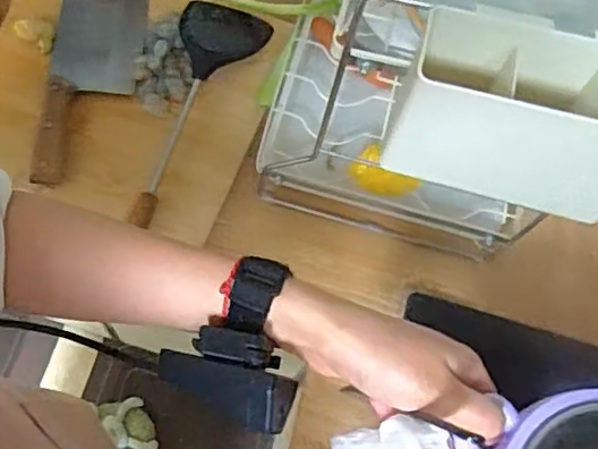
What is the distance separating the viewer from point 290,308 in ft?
1.144

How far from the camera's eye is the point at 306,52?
69.2 cm

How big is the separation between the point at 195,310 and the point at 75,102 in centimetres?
37.4

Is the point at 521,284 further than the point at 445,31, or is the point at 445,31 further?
the point at 521,284

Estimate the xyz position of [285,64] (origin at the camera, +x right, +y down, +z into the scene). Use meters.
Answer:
(-0.015, -0.168, 0.678)

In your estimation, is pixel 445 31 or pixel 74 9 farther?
pixel 74 9

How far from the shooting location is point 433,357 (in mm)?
350

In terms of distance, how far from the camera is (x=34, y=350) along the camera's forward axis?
1198mm

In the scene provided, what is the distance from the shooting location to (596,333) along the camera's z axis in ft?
2.121

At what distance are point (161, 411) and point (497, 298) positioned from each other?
0.815m

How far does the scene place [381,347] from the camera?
1.147ft

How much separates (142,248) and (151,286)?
0.022 metres

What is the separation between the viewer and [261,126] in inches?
25.67

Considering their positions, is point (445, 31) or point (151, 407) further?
point (151, 407)

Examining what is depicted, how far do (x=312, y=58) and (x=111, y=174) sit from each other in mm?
247

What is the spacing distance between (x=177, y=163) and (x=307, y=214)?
0.140 meters

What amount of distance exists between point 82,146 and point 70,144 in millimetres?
12

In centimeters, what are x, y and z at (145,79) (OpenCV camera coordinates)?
(-16.0, -15.1, 65.3)

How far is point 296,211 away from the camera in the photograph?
65.4cm

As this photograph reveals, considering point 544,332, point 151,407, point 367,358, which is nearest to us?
point 367,358

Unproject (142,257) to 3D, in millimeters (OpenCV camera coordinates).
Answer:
(-86, 18, 346)

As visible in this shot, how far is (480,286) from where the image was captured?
0.649m

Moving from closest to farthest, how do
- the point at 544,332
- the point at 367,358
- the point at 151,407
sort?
1. the point at 367,358
2. the point at 544,332
3. the point at 151,407
